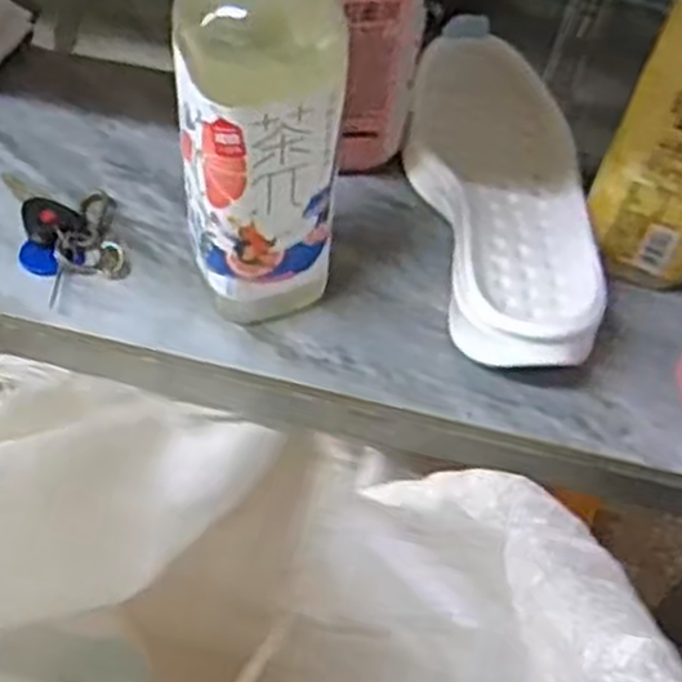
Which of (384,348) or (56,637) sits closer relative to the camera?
(384,348)

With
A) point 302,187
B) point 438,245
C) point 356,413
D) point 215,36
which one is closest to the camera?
point 215,36

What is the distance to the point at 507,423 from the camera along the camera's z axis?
22.03 inches

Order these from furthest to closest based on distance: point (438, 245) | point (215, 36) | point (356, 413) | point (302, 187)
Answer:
1. point (438, 245)
2. point (356, 413)
3. point (302, 187)
4. point (215, 36)

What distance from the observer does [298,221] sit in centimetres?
52.3

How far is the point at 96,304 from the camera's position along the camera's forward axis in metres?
0.585

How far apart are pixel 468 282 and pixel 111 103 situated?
31.4cm

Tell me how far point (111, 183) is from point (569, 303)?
297 mm

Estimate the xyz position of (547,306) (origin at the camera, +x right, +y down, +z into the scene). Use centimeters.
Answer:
(11.2, -1.7, 56.5)

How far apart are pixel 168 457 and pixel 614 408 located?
0.261 meters

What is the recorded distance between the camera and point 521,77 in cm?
68.7

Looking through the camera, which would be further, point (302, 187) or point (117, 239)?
point (117, 239)

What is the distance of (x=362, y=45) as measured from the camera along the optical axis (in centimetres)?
58.1

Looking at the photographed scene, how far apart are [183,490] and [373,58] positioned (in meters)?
0.269

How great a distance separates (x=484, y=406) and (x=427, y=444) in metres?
0.043

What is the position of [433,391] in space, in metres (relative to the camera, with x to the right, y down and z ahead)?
(0.052, 0.030, 0.572)

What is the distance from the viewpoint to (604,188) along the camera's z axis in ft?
1.933

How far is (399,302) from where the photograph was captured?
60.4 cm

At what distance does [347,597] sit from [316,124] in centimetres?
36.8

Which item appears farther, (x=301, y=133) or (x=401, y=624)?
(x=401, y=624)

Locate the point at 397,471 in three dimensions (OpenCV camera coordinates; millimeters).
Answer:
(34, 81, 600)

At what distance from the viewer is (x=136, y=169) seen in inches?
25.77

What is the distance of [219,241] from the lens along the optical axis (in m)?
0.523
